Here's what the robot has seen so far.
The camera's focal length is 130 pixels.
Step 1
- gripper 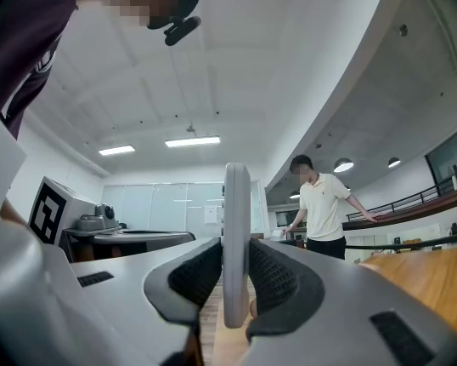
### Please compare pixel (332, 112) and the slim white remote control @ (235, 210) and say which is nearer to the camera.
the slim white remote control @ (235, 210)

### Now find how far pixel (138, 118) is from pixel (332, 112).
3.91 metres

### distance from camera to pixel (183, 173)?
3.69 metres

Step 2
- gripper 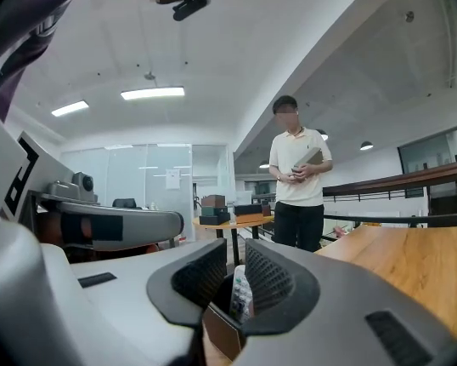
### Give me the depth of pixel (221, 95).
2.65 metres

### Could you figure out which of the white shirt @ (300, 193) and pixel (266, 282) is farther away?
the white shirt @ (300, 193)

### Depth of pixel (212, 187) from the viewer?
3.57 metres

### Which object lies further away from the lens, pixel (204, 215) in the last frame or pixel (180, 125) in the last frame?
pixel (180, 125) in the last frame

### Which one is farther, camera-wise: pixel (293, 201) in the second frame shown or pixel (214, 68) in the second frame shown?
pixel (214, 68) in the second frame shown

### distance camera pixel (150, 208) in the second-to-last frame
3.43 metres

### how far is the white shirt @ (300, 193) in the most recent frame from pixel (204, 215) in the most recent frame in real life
0.79 metres

